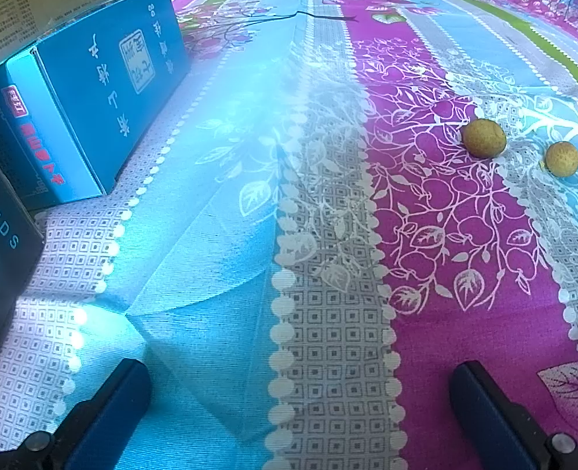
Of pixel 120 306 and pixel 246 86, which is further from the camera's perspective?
pixel 246 86

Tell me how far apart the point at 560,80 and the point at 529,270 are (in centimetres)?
27.4

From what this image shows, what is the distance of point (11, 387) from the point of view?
0.297 feet

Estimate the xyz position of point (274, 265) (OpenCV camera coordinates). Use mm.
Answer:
(-5, 10, 123)

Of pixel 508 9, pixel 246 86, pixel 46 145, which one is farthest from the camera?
pixel 508 9

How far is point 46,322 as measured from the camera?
0.11 metres

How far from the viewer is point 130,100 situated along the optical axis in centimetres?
17.8

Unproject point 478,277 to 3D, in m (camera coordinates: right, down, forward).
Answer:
(0.070, 0.015, 0.118)

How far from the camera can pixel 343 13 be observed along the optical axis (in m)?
0.36

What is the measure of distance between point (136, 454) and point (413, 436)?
8.1cm

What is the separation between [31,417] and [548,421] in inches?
6.76

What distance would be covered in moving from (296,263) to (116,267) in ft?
0.23

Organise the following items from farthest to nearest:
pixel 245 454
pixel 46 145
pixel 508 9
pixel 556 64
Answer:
pixel 508 9 > pixel 556 64 > pixel 46 145 > pixel 245 454

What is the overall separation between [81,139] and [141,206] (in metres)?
0.04

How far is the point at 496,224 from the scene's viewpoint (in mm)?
136

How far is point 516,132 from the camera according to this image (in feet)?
0.61

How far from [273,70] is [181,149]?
0.11 m

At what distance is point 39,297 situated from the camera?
0.366 feet

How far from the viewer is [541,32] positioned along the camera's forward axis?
0.36 meters

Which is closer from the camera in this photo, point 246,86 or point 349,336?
point 349,336

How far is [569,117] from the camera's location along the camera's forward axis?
0.644 ft

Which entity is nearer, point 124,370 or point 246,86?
point 124,370

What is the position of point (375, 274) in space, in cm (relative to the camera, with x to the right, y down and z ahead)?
(3.0, 1.4, 12.2)
